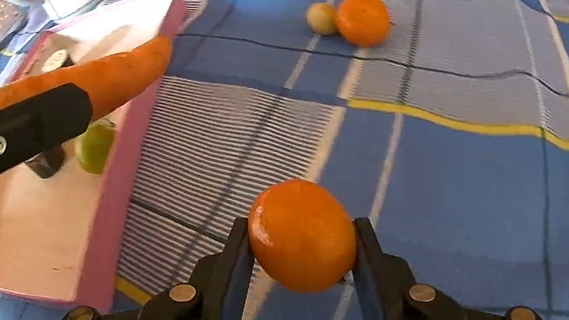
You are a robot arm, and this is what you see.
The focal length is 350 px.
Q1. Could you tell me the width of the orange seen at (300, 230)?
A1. 0.032 meters

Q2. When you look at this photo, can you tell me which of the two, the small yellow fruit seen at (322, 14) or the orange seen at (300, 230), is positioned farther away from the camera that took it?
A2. the small yellow fruit

